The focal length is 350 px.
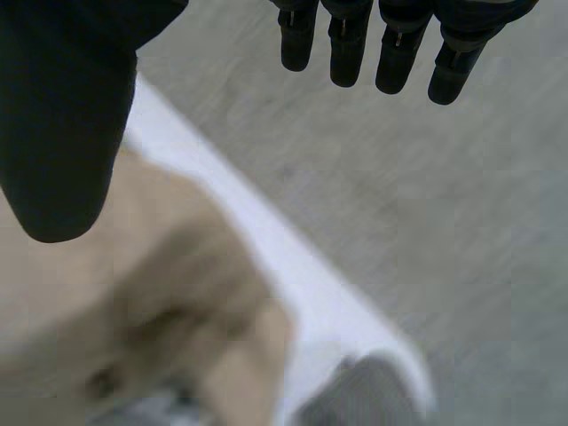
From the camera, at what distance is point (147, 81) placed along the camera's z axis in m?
0.706

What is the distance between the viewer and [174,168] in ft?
1.746

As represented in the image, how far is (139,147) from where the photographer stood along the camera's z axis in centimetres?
50.6

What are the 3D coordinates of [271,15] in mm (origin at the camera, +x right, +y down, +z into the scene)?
(-17, -341, 609)

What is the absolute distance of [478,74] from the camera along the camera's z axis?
0.539m

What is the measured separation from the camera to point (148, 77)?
27.74 inches

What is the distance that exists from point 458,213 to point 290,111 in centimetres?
34.2

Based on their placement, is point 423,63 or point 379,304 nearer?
point 423,63

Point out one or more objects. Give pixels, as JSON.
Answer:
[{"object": "grey folded cloth", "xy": [365, 400]}, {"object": "tan cloth", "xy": [106, 311]}]

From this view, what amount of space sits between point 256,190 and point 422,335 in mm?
421

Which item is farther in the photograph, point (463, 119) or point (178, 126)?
point (178, 126)

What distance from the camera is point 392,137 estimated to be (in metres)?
0.596

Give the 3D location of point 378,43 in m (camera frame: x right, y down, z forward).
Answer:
(0.160, -0.274, 0.570)

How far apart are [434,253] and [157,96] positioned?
23.87 inches

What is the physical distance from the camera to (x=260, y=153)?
671mm

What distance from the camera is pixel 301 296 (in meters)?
0.518

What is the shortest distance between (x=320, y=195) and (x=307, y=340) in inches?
11.32
